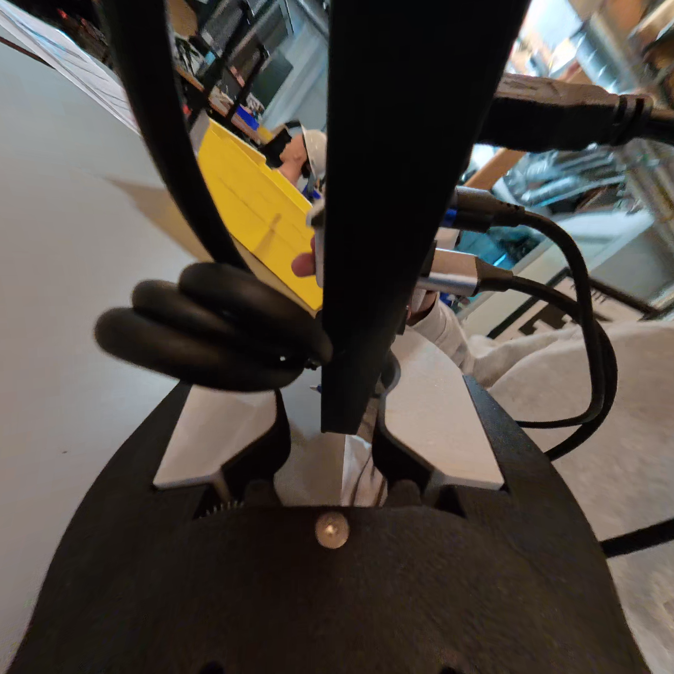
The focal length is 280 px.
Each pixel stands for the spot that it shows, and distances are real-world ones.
Question: Any idea how far the spot at <649, 573> is from the spot at <75, 141>? Tell me briefly.
Answer: That's roughly 618 millimeters.

Question: Camera-to-spot at <148, 633> range? Tell me briefly.
Answer: The camera is 39 millimeters from the spot at <148, 633>.

Question: Which is closest to the camera between the spot at <148, 592> and the spot at <75, 141>? Tell me briefly.
Answer: The spot at <148, 592> sits closer.

Question: Tell me whether the spot at <384, 72> is closer to the camera than the spot at <649, 573>.
Answer: Yes

Question: camera to the spot at <646, 221> distance pls
Tell me briefly.
Answer: About 2469 millimeters from the camera.

Question: Judging from the image, how far is the spot at <384, 72> from the spot at <148, 633>? Tell me briefly.
Answer: That's roughly 86 millimeters.

